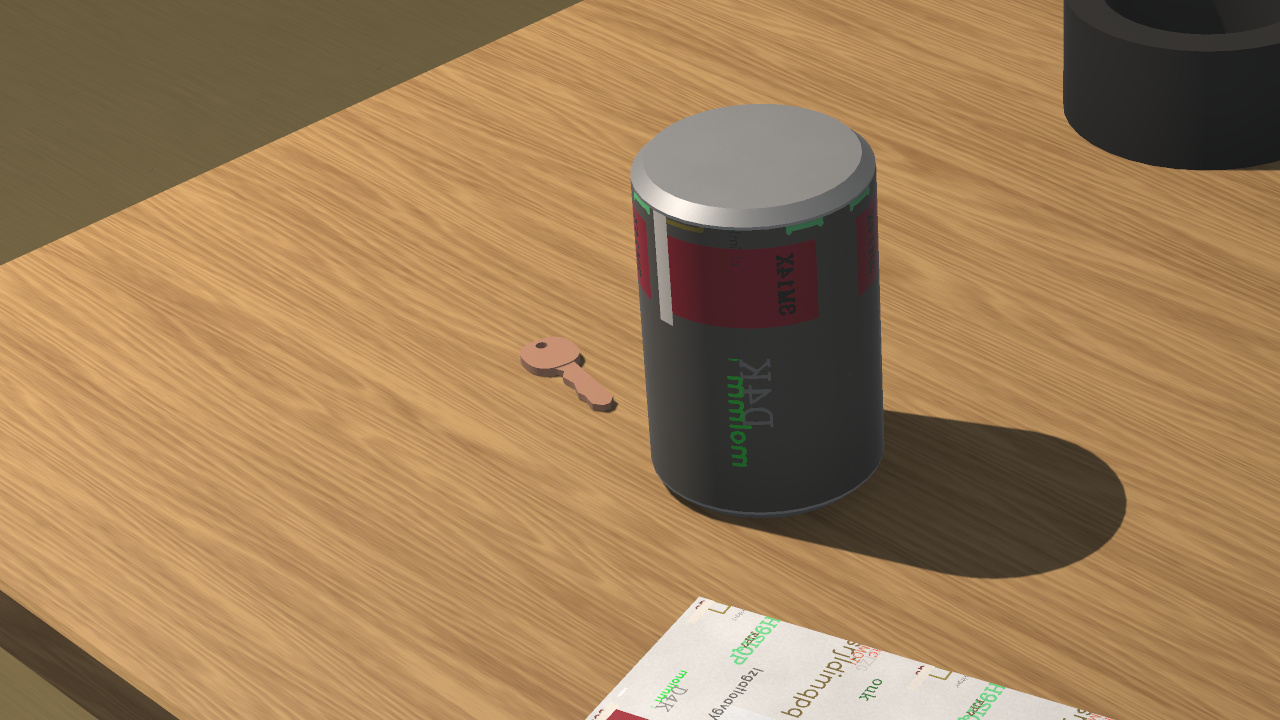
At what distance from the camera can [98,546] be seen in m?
1.014

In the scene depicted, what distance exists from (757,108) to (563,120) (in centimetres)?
24.8

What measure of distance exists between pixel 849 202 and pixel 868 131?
264 mm

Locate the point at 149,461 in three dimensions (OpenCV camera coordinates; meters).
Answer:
(-0.160, 0.033, 1.053)

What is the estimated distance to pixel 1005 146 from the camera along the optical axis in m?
1.197

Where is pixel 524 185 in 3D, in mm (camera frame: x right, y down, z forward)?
(-43, -64, 1196)

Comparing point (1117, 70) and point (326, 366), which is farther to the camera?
point (1117, 70)

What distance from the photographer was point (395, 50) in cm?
276.6

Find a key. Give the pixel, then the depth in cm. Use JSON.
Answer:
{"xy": [567, 366], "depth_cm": 108.1}

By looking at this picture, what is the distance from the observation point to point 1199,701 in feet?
2.997

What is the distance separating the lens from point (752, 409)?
3.208ft

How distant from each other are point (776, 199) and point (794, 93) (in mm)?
301

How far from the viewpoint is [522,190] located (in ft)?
3.912

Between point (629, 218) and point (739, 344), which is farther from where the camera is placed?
point (629, 218)

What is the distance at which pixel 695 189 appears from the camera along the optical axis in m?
0.957

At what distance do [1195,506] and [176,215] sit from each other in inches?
16.02

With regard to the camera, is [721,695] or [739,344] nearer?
[721,695]

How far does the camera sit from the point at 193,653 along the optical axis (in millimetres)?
963
